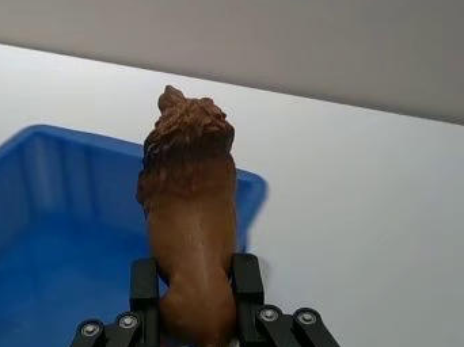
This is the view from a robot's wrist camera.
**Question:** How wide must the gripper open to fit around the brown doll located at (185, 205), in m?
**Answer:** 0.027 m.

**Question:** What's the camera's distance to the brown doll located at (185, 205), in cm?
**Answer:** 16.3 cm.

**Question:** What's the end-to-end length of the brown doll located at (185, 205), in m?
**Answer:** 0.075 m.

